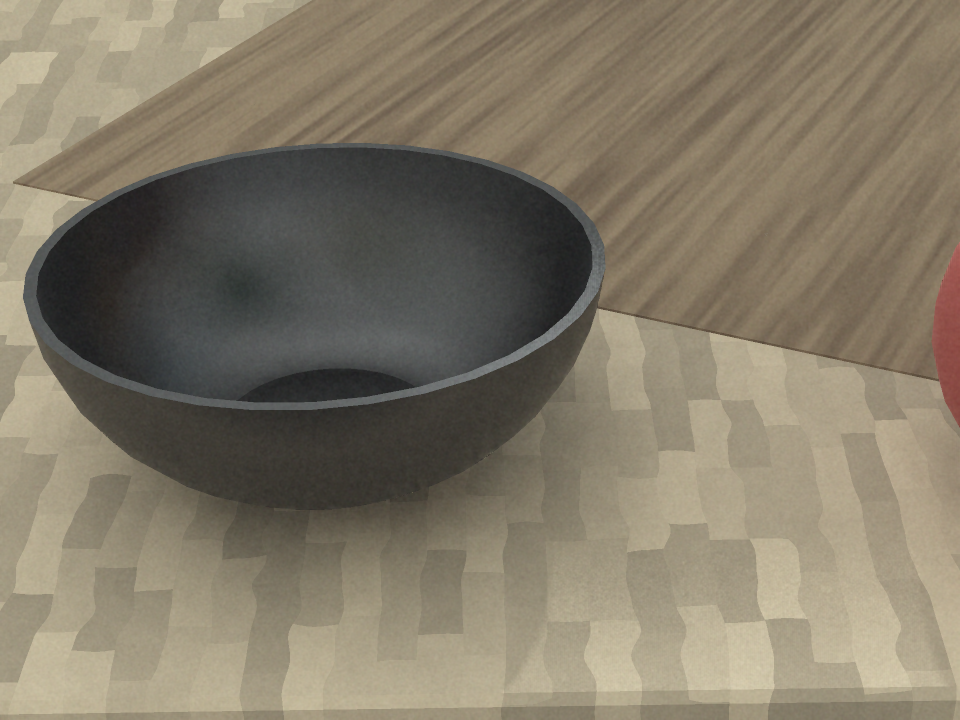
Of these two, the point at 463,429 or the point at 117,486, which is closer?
the point at 463,429

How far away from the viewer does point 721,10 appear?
73.3 centimetres

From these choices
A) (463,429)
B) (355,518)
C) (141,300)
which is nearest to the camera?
(463,429)

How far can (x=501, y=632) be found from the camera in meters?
0.41

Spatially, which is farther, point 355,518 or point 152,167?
point 152,167

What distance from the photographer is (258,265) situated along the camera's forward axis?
0.51 metres

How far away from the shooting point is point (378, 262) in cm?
51.5

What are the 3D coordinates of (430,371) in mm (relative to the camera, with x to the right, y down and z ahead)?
(-13, 3, 497)

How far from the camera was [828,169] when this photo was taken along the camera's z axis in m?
0.61

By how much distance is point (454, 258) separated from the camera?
0.51 meters

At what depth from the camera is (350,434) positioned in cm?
40.3

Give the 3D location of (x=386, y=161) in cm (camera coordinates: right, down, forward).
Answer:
(-2.5, -5.2, 51.2)

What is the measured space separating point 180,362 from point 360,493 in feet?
0.30

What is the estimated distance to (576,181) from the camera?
0.60 meters

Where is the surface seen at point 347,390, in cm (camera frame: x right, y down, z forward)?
(-3.3, 0.8, 49.2)

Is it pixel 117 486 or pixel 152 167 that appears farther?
pixel 152 167

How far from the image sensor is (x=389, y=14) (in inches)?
29.08

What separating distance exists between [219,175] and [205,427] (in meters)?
0.12

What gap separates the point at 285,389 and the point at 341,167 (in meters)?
0.06

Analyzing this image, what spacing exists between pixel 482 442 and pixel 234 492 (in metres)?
0.06

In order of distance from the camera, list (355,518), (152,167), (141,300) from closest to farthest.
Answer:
(355,518) < (141,300) < (152,167)

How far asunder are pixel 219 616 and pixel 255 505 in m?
0.04

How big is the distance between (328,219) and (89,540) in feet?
0.39
